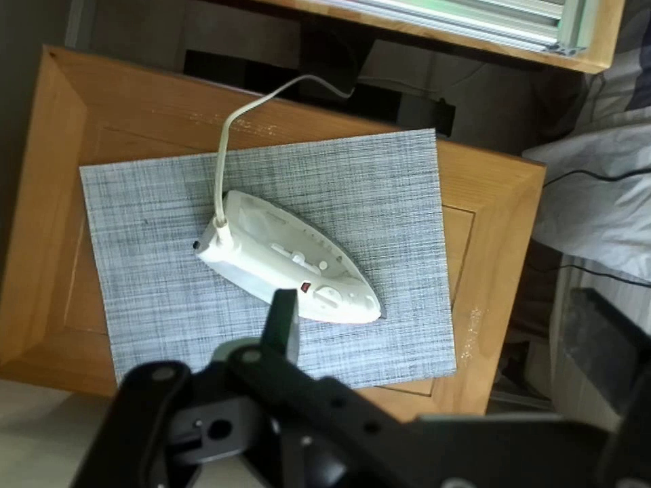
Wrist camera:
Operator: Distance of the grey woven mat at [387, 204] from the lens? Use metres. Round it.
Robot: About 0.64 metres.
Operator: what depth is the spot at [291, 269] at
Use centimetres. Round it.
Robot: Around 52 centimetres.
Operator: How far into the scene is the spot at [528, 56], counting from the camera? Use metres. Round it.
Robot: Somewhere near 0.53 metres.
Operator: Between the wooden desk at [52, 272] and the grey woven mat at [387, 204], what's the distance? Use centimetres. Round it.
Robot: I'd say 43 centimetres.
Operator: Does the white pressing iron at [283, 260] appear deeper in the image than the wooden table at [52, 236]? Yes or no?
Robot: no
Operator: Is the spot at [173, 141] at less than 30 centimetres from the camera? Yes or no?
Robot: no
